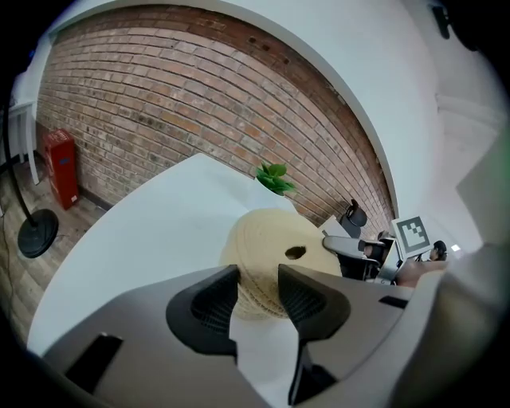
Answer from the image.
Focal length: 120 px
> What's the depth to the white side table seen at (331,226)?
708 mm
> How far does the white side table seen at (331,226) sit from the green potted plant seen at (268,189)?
628 mm
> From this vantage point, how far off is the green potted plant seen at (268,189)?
325 mm
